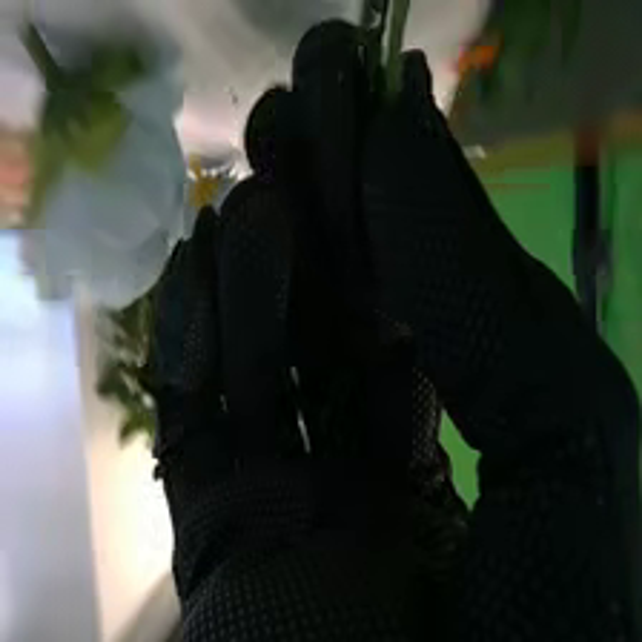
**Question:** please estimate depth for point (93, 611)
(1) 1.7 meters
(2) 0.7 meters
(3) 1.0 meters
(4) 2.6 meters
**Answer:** 4

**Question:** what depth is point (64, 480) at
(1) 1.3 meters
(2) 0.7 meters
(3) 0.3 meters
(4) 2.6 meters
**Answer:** 4

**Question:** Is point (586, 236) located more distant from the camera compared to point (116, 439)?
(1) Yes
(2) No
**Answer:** 2

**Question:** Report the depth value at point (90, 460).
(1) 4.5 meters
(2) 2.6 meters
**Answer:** 2

